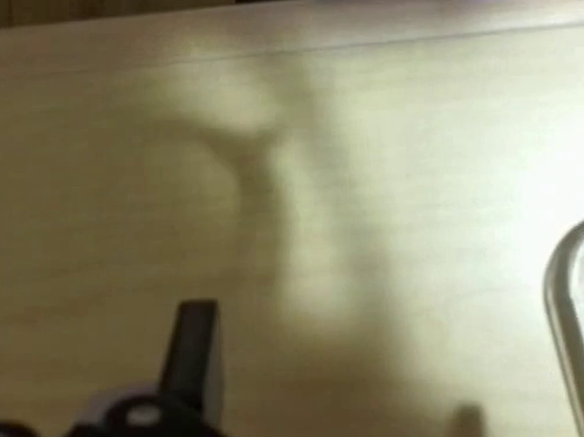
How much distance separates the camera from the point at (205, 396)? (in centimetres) 13
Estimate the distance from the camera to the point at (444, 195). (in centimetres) 30
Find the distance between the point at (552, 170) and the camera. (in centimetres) 29
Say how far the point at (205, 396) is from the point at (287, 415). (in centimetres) 17
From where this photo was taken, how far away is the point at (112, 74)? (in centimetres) 32
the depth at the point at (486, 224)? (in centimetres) 29
